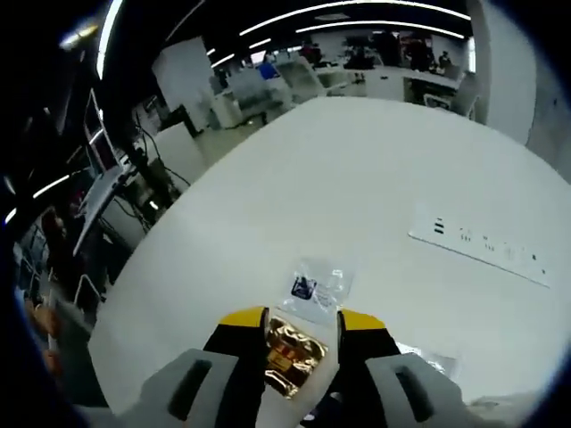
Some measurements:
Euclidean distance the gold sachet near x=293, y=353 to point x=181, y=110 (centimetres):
425.3
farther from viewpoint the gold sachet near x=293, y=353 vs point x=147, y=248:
point x=147, y=248
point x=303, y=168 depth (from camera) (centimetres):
32.3
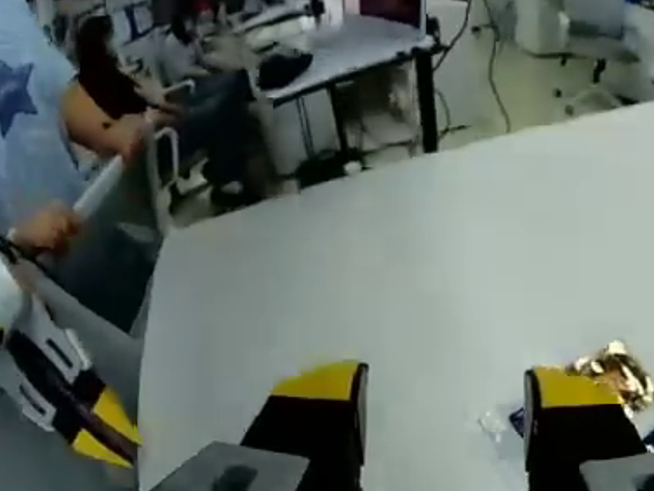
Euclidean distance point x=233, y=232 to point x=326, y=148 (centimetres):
146.6
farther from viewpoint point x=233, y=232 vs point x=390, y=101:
point x=390, y=101
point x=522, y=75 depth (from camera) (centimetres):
232.4
